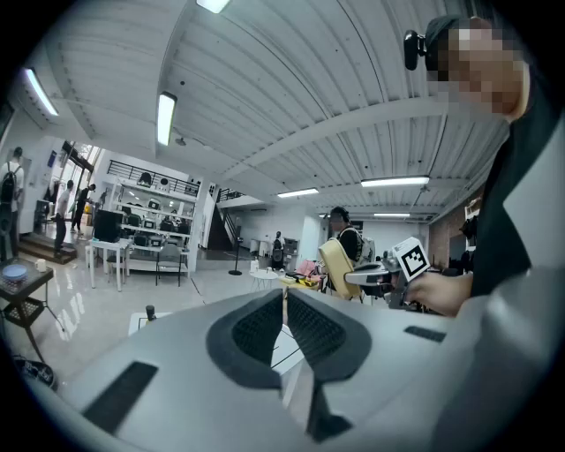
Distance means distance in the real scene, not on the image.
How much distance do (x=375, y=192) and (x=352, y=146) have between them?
209.3 cm

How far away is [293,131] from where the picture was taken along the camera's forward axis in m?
1.767

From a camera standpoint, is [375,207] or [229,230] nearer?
[375,207]

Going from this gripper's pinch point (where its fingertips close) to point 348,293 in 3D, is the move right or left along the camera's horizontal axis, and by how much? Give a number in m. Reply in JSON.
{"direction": "right", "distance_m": 0.162}

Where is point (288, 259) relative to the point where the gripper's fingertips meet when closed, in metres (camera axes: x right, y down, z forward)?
(0.192, 1.294, 4.801)

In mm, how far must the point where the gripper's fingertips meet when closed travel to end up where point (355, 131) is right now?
2203

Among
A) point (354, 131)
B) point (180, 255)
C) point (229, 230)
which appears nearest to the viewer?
point (354, 131)

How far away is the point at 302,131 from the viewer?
1.707m

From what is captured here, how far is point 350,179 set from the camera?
9.556 ft

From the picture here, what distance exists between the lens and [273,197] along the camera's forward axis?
502.1 centimetres

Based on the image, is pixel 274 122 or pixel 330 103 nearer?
pixel 330 103

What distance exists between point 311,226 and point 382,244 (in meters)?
3.023

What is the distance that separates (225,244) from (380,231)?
681.2cm

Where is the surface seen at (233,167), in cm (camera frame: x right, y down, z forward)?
(-125.2, -144.9, 311.7)

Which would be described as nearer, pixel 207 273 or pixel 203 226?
pixel 207 273

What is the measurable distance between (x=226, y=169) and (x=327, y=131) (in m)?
2.819

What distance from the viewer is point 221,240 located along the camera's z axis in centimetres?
584.4

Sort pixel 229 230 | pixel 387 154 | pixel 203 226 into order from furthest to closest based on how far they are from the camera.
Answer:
1. pixel 229 230
2. pixel 203 226
3. pixel 387 154

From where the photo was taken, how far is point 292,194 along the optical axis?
333.8 cm

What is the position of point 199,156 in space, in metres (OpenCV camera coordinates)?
(-2.015, -1.629, 2.696)

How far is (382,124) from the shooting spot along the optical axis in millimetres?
1228

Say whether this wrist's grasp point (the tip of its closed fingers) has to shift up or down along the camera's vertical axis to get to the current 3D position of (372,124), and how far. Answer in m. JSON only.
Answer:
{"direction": "up", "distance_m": 1.363}

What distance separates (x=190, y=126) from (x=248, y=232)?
4537mm

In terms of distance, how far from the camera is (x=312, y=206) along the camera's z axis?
205.00 inches

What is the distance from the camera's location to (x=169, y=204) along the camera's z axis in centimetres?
685.6

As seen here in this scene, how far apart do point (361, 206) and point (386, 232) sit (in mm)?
1575

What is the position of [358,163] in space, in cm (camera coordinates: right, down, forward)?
(146.3, -116.9, 223.8)
